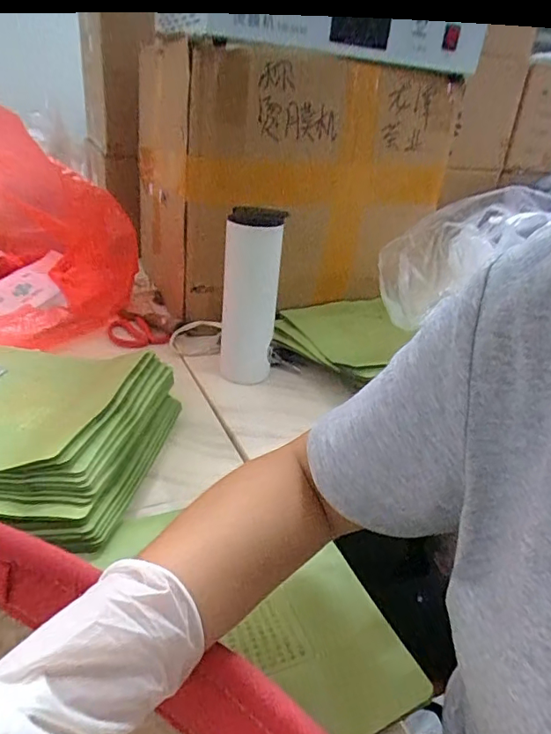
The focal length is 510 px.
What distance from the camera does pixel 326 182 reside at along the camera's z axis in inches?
29.96

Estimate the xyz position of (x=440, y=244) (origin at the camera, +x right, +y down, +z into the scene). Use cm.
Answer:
(24.0, -17.9, 74.5)

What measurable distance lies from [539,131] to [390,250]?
1.161 m

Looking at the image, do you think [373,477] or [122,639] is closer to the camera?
[122,639]

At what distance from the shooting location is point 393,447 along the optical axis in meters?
0.281

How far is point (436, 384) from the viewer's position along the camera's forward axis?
26.0 centimetres

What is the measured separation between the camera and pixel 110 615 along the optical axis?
0.749 feet

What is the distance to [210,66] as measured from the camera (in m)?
0.635

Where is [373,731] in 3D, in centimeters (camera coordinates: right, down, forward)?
(5.9, 22.1, 31.0)

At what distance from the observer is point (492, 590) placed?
25.0 centimetres

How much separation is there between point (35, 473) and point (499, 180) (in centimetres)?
153.7

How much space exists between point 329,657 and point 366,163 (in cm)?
67.1

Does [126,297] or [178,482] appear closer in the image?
[178,482]

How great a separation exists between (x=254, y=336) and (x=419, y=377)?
0.408 meters

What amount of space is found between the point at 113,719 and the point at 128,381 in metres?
0.357

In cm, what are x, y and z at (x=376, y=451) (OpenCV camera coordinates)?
(5.7, 4.8, 28.9)

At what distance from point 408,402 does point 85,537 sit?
280mm

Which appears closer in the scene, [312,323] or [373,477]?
[373,477]

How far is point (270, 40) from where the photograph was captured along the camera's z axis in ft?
2.093

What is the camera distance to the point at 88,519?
1.325 ft

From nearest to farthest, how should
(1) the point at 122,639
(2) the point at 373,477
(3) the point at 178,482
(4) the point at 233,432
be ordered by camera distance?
(1) the point at 122,639 → (2) the point at 373,477 → (3) the point at 178,482 → (4) the point at 233,432

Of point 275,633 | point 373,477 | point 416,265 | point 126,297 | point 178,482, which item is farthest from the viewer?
point 126,297

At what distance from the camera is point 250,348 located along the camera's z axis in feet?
2.186
